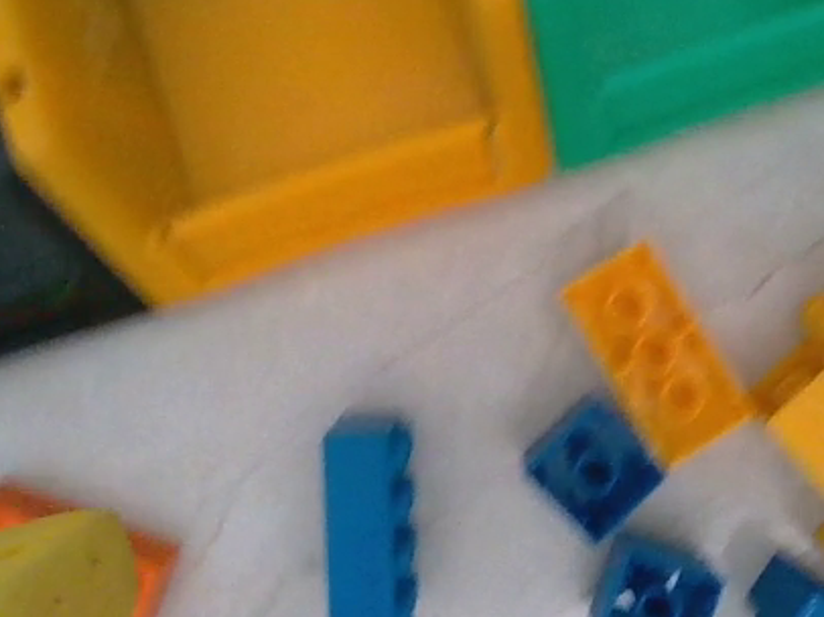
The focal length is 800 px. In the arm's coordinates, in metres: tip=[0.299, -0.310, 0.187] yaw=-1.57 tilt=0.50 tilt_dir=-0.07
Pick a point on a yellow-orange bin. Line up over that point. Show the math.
Yellow-orange bin: at (323, 65)
Where the gripper would land: (480, 378)
Gap right in the image: about -0.050 m
Gap up in the image: about 0.102 m
Image right, in the arm's axes = (cos(yaw), sin(yaw)) = (cos(-1.57), sin(-1.57)) = (0.001, -1.000)
Image up, in the arm's axes = (-sin(yaw), cos(yaw)) = (1.000, 0.001)
Move = gap right * image right + gap up * image up = -0.050 * (0.001, -1.000) + 0.102 * (1.000, 0.001) = (0.102, 0.050) m
Target = tip + move = (0.299, -0.310) + (0.102, 0.050) = (0.401, -0.260) m
Distance to move = sqrt(0.102^2 + 0.050^2) = 0.114 m
Lined up already (within 0.02 m)? 0.114 >= 0.02, so no
